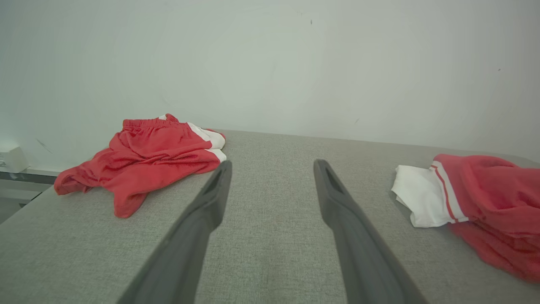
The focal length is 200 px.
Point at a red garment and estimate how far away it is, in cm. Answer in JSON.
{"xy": [494, 187], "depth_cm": 19.6}
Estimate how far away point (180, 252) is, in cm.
6.2
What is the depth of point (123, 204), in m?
0.218
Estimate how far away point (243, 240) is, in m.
0.212
